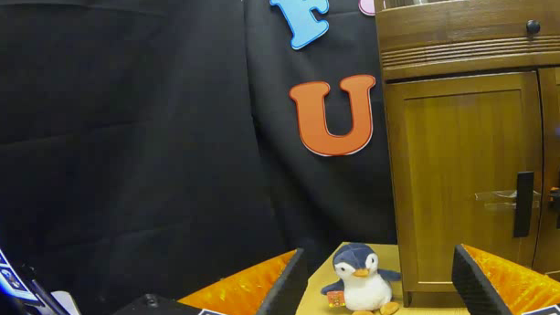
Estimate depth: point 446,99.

About 404 millimetres.

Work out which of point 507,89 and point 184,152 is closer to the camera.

Point 507,89.

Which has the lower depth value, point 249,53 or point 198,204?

Point 198,204.

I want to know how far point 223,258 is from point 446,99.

About 854 millimetres.

